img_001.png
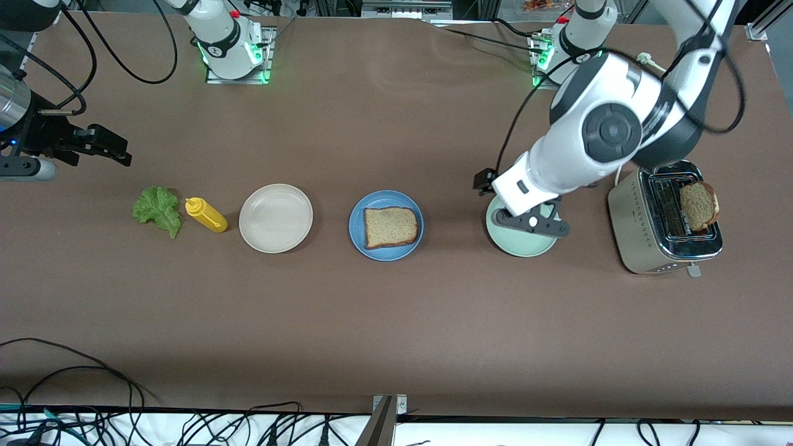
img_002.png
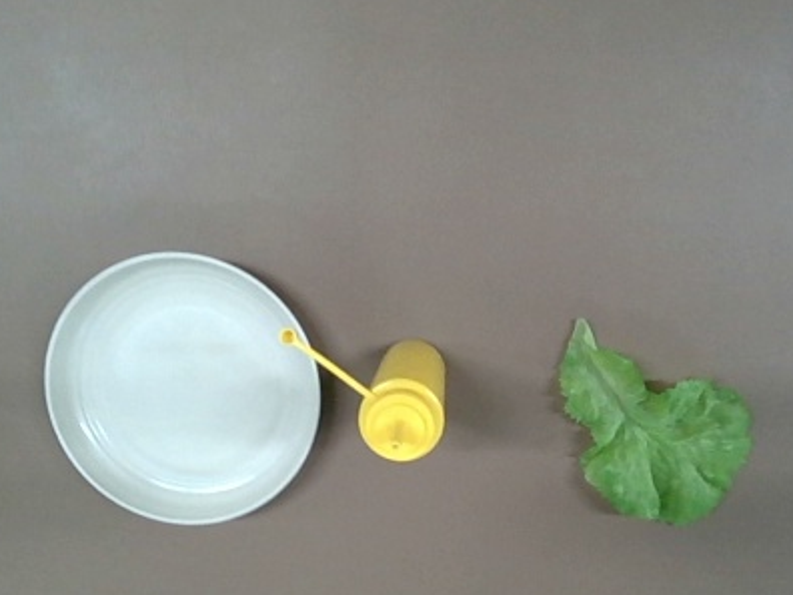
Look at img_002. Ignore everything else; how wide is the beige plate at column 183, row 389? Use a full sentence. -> For the beige plate at column 183, row 389, the width is 7 inches.
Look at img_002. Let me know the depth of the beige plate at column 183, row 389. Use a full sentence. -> Along the camera's viewing axis, the beige plate at column 183, row 389 is 22 inches out.
